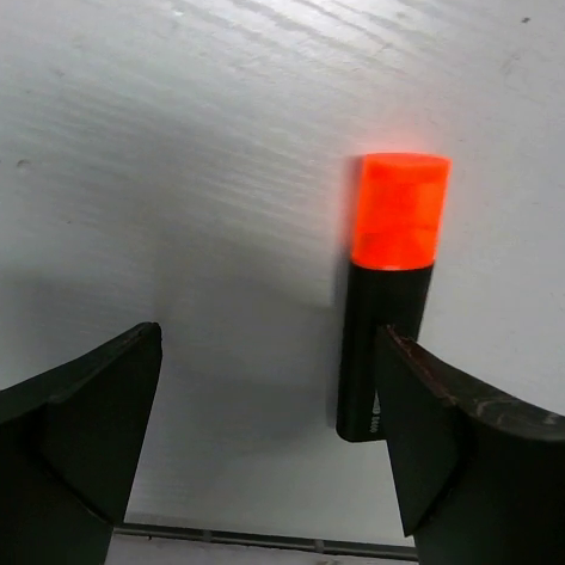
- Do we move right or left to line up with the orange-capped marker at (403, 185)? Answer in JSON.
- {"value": "right"}
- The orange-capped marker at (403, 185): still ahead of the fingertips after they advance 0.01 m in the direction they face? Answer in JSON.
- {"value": true}
